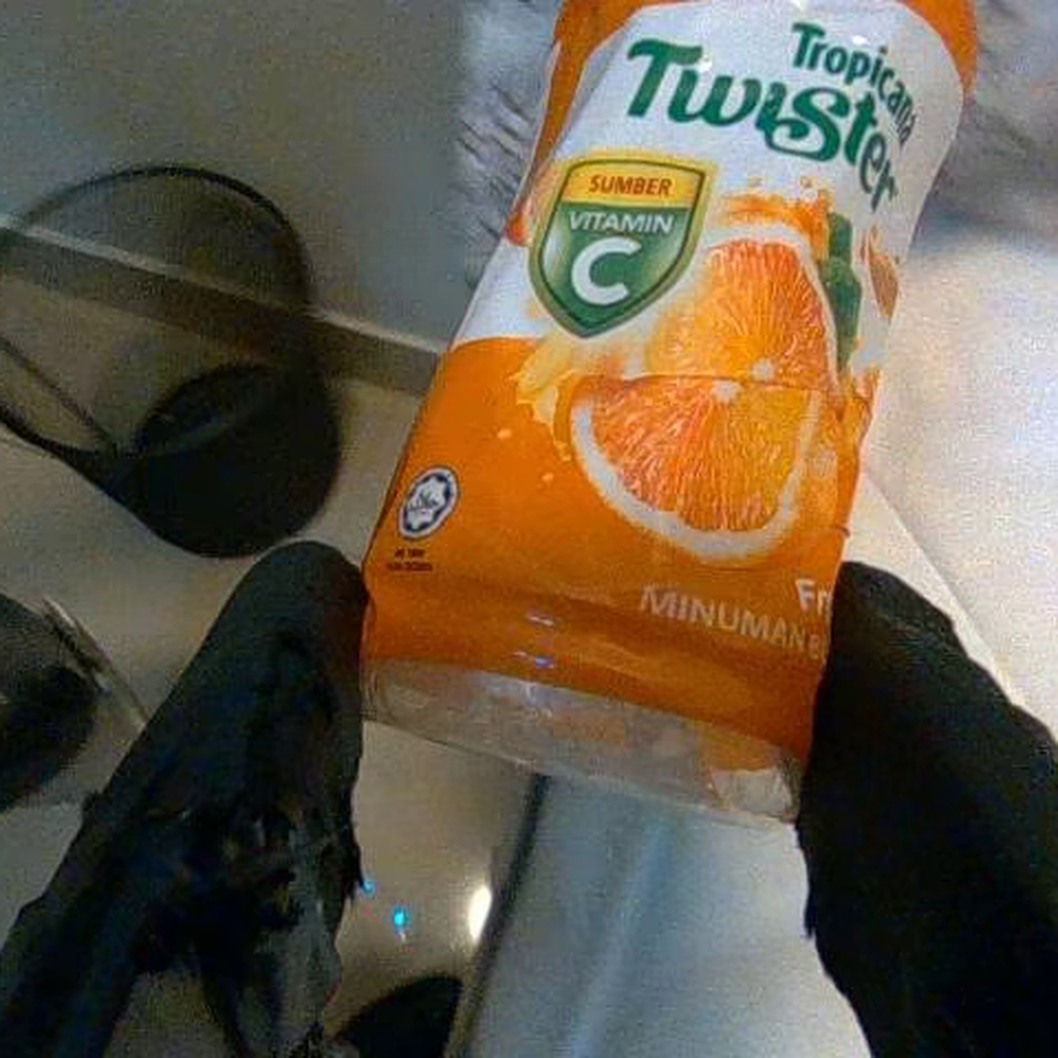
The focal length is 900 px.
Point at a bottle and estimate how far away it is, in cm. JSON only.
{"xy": [600, 571], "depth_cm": 8.2}
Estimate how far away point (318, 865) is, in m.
0.072
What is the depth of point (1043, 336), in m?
0.197
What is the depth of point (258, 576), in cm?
9.3
